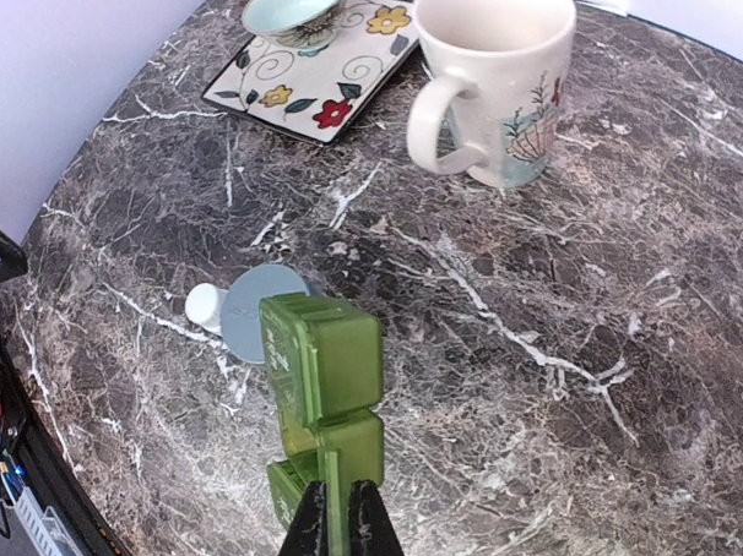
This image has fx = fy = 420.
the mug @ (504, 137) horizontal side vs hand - Right.
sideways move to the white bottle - Left by 9 cm.
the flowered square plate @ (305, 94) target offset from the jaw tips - Left by 3 cm / up by 9 cm / forward by 37 cm.
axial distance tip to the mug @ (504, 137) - 19 cm.
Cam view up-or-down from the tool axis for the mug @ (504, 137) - Up.
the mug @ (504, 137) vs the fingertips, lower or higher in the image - Higher.
